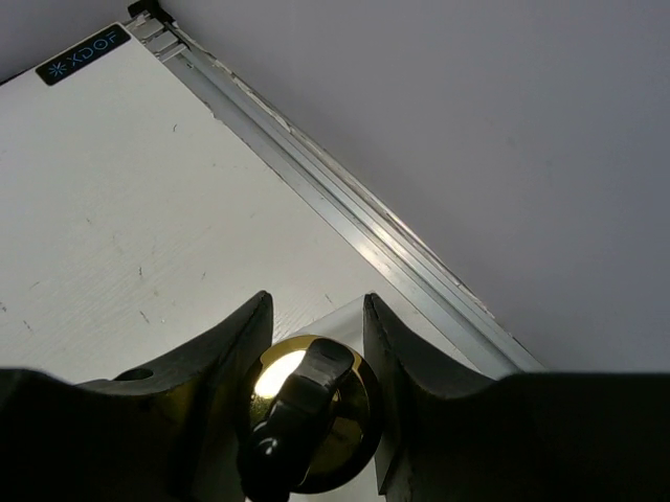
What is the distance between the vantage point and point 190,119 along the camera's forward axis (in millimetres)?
449

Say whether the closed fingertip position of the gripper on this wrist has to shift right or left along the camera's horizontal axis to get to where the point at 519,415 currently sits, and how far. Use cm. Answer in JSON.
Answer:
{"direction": "right", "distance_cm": 2.1}

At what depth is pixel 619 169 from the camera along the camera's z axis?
22.8 centimetres

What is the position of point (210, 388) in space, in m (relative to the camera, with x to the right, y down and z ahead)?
(-0.023, 0.024, 0.075)

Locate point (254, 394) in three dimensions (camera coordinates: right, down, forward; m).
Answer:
(-0.019, 0.032, 0.096)

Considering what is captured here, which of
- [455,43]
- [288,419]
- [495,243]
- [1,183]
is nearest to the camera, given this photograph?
[288,419]

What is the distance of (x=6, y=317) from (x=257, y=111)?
0.327m

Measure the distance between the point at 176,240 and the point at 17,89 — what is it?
0.270m

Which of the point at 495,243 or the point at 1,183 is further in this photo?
the point at 1,183

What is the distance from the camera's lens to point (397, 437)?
0.216 ft

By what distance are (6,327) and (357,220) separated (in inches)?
13.45

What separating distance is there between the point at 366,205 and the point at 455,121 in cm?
16.4

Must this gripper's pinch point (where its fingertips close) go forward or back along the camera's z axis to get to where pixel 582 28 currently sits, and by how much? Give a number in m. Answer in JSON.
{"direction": "forward", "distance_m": 0.044}

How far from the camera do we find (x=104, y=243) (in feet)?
1.298

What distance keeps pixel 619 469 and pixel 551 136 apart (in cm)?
25.9

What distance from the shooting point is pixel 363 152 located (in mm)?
419

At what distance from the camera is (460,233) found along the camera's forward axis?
387 millimetres

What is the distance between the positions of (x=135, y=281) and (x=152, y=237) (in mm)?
46

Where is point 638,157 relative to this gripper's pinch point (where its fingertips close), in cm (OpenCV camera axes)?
(16.7, -7.0, 6.6)

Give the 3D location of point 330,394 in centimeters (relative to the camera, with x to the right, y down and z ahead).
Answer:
(-0.1, 2.9, 8.8)

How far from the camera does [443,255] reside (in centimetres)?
43.0

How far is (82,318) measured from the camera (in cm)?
37.0

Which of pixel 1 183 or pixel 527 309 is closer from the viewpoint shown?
pixel 527 309

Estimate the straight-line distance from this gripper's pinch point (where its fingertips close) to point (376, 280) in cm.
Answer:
24.6

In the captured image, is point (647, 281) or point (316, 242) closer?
point (647, 281)

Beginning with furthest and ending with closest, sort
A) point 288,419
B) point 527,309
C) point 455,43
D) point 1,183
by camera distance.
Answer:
point 1,183, point 527,309, point 455,43, point 288,419

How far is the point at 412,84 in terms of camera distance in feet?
0.991
